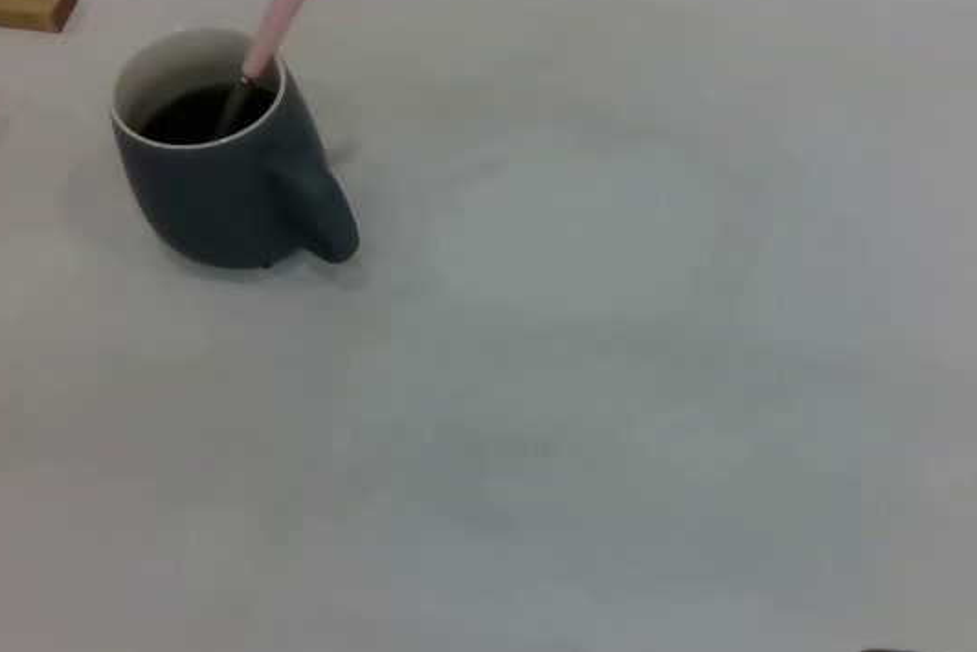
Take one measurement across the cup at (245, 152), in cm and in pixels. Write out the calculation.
True size ~ 9.1 cm
Opposite edges: (137, 198), (314, 124)
Size in the image = sqrt((314 - 137)**2 + (198 - 124)**2) = 192 px
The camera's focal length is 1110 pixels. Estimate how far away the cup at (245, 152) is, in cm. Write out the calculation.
Distance from the camera = focal length * true size / size in the image = 1110 * 9.1 / 192 = 52.6 cm
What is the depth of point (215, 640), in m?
0.48
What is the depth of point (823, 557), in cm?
50.8
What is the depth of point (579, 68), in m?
0.67
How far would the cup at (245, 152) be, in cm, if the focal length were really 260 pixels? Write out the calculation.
Distance from the camera = focal length * true size / size in the image = 260 * 9.1 / 192 = 12.3 cm
